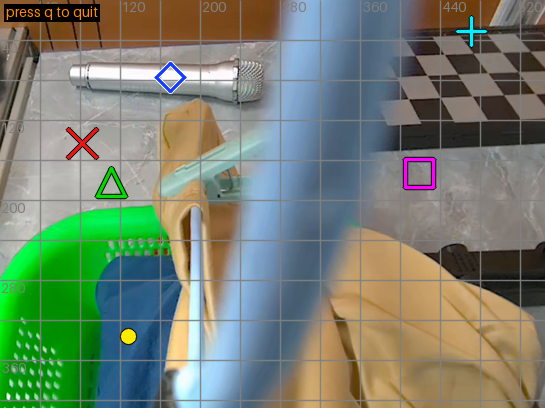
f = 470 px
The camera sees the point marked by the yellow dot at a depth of 29.9 cm.
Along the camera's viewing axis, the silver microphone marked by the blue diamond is 53.1 cm out.
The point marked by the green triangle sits 47.2 cm from the camera.
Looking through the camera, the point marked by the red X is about 49.6 cm away.
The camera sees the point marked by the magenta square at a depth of 52.6 cm.
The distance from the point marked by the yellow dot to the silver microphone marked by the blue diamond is 31.7 cm.
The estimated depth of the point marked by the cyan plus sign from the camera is 62.3 cm.
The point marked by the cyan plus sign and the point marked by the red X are 49.9 cm apart.
